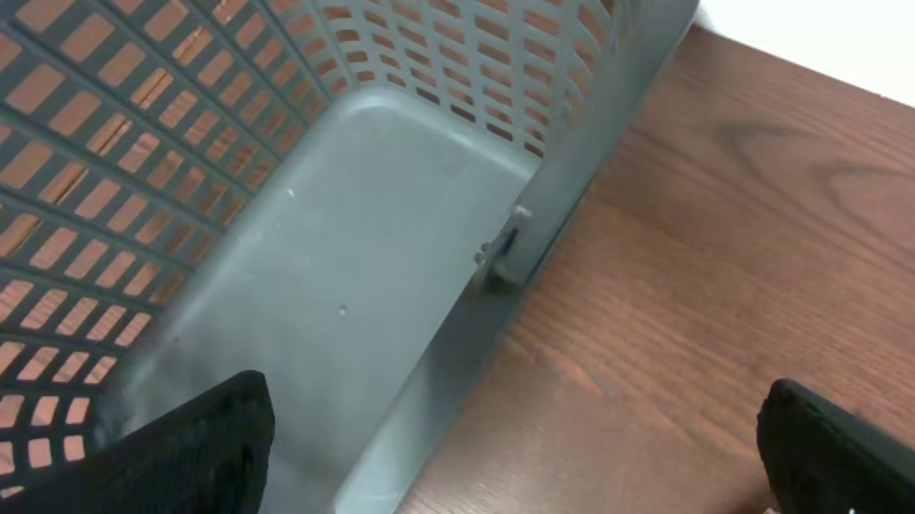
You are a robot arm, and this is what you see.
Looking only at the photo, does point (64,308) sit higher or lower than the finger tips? Higher.
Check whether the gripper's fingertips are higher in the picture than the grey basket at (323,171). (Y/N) N.
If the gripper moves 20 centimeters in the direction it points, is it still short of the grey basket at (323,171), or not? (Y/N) Y.
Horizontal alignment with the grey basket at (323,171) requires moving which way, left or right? Left.
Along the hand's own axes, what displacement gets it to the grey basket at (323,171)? 17.3 centimeters to the left; 9.1 centimeters down; 35.8 centimeters forward.
